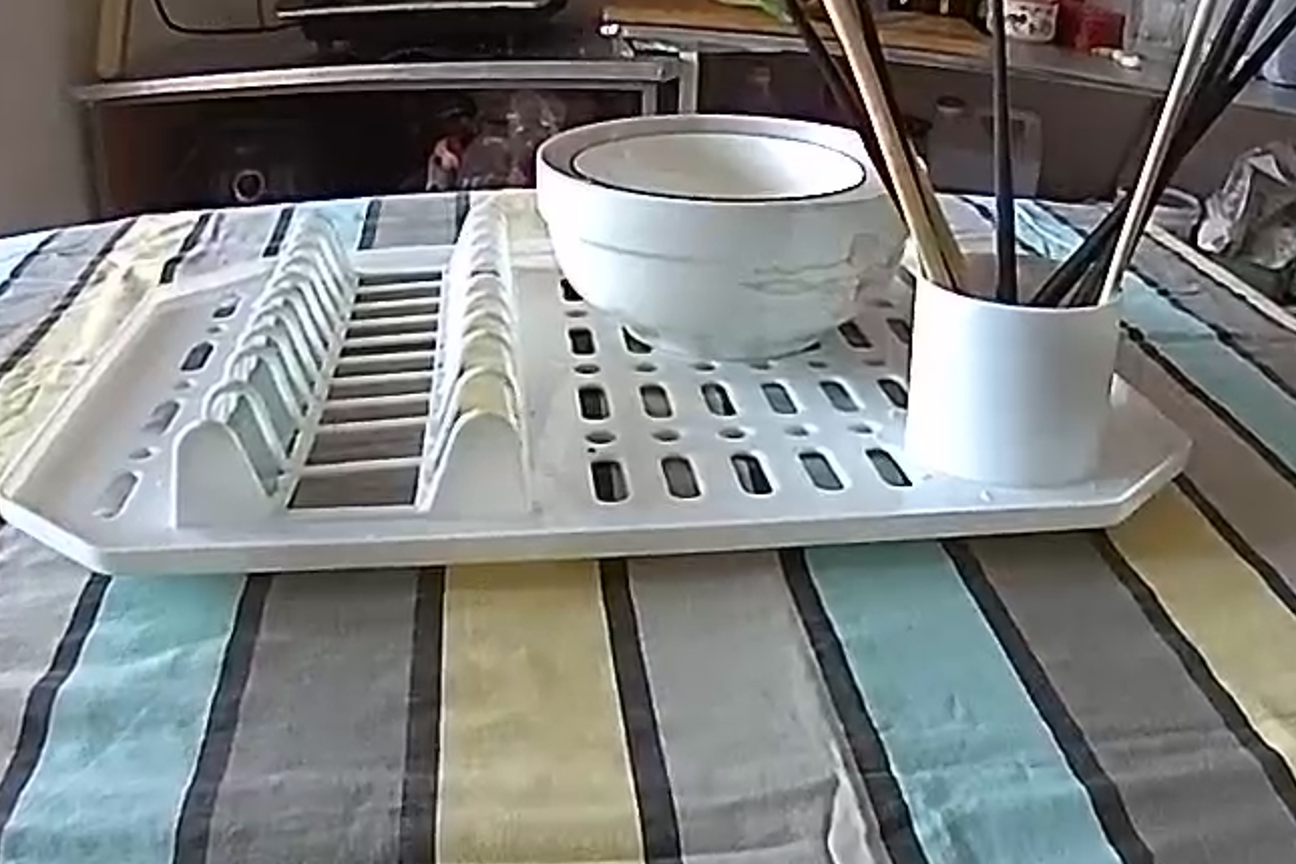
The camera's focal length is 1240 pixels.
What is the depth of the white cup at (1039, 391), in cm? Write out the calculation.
True size ≈ 6.5 cm
Edges: (910, 377), (1110, 400)
Size in pixels = √((1110 - 910)² + (400 - 377)²) = 201 px
Depth = focal length × true size / size in pixels = 1240 × 6.5 / 201 = 40.1 cm
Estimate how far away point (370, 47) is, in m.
1.276
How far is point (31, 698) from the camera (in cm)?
28.1
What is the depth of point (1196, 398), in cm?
50.5
